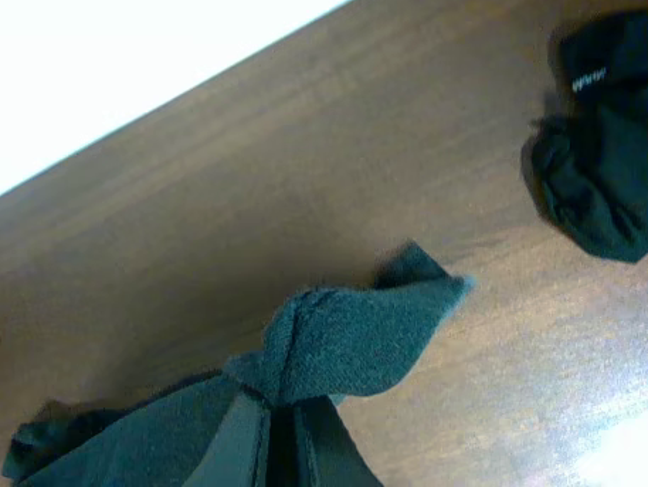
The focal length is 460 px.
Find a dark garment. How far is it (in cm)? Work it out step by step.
Pixel: (634, 161)
Endpoints: (634, 13), (634, 260)
Size in pixels = 260 - 13 = 247 px
Real size ~ 25.5 cm
Depth = focal length * real size / size in pixels = 460 * 25.5 / 247 = 47.5 cm
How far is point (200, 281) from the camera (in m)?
0.62
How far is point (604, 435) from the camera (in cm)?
43.4
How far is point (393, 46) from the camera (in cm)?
64.0
